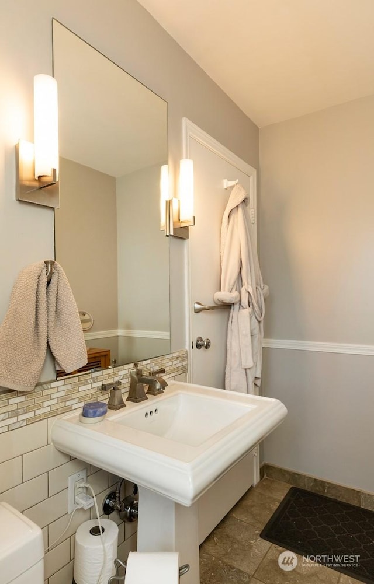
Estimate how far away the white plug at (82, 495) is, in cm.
112.2
